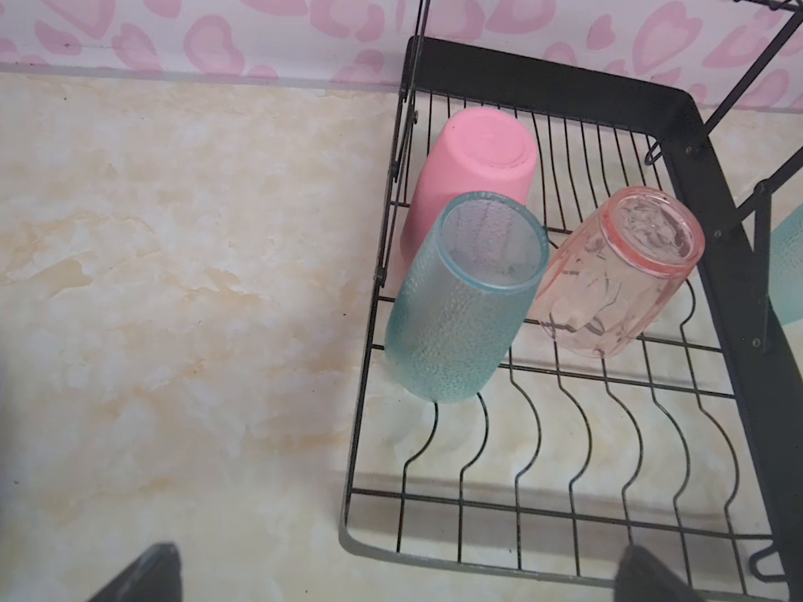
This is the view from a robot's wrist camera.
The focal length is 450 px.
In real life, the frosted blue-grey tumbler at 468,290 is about 0.126 m long.
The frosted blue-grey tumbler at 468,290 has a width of 0.063 m.
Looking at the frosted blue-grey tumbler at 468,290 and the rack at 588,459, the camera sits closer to the frosted blue-grey tumbler.
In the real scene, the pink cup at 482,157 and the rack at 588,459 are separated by 0.206 m, point to point.
